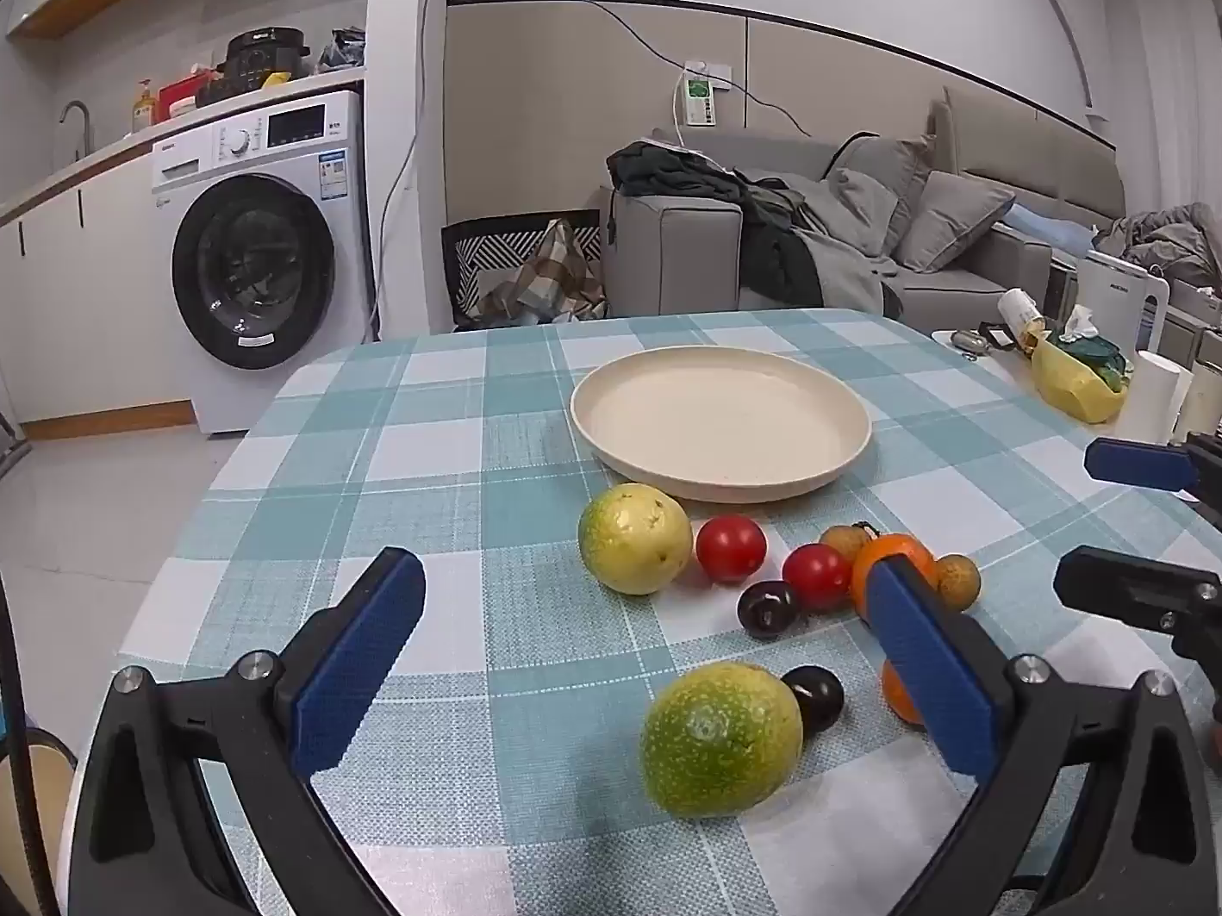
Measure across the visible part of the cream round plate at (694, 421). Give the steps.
Real size ≈ 19.3 cm
Edges: (571, 407), (868, 440)
Size in the image = √((868 - 571)² + (440 - 407)²) = 299 px
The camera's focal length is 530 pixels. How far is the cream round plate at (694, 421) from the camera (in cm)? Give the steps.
Depth = focal length · real size / size in the image = 530 · 19.3 / 299 = 34.2 cm
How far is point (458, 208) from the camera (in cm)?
160.1
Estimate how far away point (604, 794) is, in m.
0.138
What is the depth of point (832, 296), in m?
1.134
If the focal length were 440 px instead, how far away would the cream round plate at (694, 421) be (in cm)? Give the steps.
Depth = focal length · real size / size in the image = 440 · 19.3 / 299 = 28.4 cm
